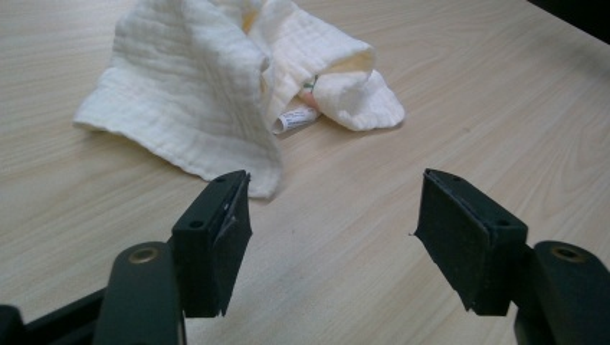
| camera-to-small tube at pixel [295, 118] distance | 0.211 metres |
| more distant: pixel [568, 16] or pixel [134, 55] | pixel [568, 16] |
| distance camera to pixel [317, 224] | 0.169 metres |
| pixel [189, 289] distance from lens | 0.070 metres |
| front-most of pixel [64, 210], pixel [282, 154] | pixel [64, 210] |
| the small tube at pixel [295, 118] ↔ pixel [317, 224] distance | 0.078 metres |
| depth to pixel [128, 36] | 0.179 metres |
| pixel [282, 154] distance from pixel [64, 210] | 0.114 metres |
